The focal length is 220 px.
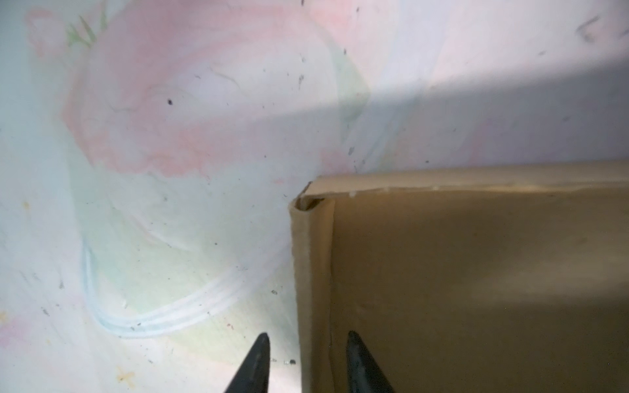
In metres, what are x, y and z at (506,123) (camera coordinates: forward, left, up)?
(0.083, -0.076, 0.032)

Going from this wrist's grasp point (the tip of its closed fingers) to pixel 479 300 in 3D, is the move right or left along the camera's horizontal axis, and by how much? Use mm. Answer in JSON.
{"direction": "right", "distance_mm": 80}

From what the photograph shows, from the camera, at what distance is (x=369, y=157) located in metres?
0.10

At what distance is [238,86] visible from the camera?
0.333ft

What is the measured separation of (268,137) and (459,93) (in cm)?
8.0

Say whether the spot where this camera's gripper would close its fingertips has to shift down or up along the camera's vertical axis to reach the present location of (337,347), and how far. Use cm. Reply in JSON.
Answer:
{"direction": "down", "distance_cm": 2.0}

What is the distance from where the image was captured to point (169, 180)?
124 mm

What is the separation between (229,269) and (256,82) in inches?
3.73

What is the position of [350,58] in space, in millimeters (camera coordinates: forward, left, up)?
(89, -18, 59)

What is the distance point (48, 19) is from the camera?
113 mm

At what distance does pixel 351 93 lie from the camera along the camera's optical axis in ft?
0.30

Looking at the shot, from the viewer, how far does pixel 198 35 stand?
0.10 metres

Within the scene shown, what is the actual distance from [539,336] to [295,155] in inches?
5.27

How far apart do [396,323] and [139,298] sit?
17.1 centimetres

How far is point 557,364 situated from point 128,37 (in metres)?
0.25

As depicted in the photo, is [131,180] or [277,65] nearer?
[277,65]

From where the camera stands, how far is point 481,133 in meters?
0.09

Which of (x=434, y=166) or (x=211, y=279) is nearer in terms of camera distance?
(x=434, y=166)

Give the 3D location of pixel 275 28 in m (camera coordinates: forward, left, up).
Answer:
(0.092, 0.013, 0.072)

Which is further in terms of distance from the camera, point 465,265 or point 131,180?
point 131,180

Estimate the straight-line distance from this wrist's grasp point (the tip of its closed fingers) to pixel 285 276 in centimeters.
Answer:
3.6

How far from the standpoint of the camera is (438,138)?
0.292 ft

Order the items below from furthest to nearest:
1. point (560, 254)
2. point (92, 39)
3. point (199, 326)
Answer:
point (199, 326) > point (92, 39) > point (560, 254)

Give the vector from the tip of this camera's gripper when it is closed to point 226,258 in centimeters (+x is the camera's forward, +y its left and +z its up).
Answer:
(3.6, 4.6, 2.7)

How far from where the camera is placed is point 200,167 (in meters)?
0.12

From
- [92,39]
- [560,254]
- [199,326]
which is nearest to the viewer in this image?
[560,254]

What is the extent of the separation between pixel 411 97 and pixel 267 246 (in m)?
0.09
